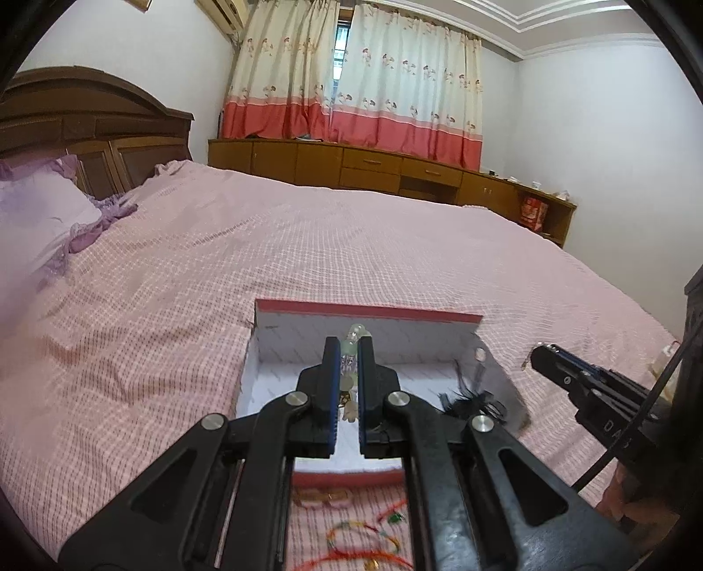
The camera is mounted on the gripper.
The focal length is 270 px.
> Tell me which of the spot at pixel [533, 167] and the spot at pixel [475, 278] is more distant from the lens.
the spot at pixel [533, 167]
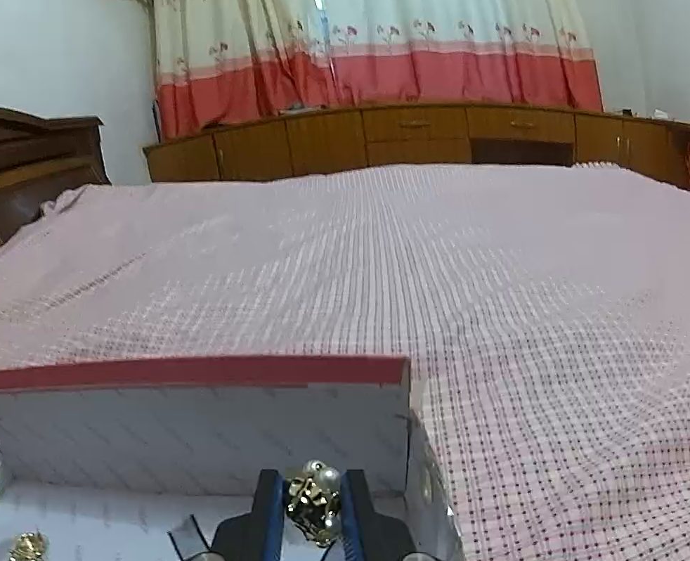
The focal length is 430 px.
> Tell me which of the spot at pixel [168, 115] and the spot at pixel [336, 261] is more distant from the lens.
the spot at pixel [168, 115]
